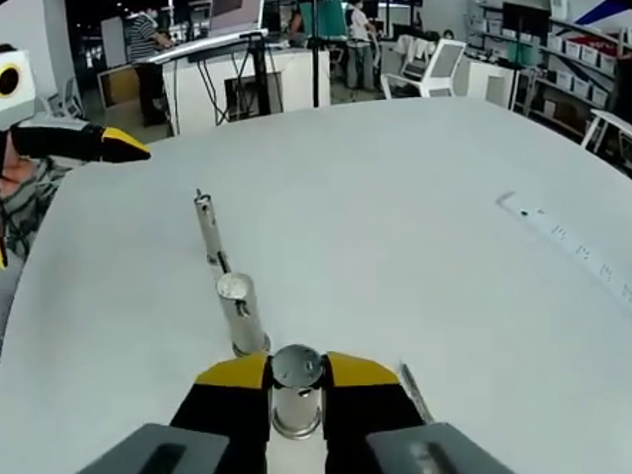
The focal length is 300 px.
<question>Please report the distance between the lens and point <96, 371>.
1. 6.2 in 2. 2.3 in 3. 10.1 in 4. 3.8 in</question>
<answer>1.</answer>
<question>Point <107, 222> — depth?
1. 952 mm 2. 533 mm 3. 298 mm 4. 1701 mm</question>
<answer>3.</answer>
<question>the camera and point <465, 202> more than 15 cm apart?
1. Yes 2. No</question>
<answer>1.</answer>
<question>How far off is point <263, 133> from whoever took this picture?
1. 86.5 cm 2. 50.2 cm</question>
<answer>2.</answer>
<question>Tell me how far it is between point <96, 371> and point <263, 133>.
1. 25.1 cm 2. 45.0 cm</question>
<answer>2.</answer>
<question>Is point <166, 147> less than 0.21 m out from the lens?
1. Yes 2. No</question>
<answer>2.</answer>
